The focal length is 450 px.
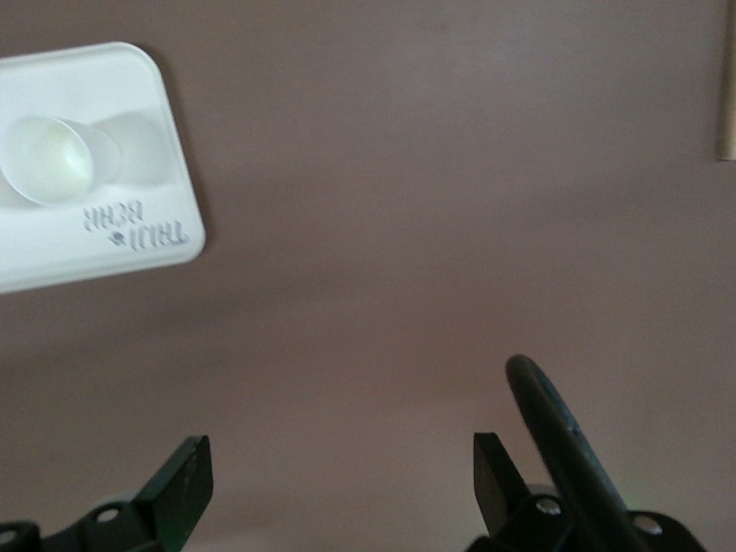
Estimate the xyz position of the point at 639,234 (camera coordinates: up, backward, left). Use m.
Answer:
(0.053, -0.529, -0.323)

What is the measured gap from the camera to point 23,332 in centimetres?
51.9

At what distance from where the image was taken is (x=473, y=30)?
446 mm

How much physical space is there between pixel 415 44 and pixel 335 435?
0.480m

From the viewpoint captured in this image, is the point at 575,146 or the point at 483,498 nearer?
the point at 483,498

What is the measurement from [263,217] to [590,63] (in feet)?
1.263

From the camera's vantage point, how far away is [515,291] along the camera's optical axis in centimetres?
54.4

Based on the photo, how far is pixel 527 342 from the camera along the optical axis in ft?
1.864

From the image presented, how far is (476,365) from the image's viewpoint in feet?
1.884

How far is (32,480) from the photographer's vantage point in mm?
586

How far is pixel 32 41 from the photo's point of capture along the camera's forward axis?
424 mm

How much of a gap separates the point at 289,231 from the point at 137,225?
0.537 ft

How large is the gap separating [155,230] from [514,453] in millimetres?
550

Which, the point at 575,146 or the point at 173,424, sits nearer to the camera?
the point at 575,146

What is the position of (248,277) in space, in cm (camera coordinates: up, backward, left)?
(0.0, -51.5, 14.1)

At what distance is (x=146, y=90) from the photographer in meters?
0.440

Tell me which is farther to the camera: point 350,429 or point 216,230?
point 350,429
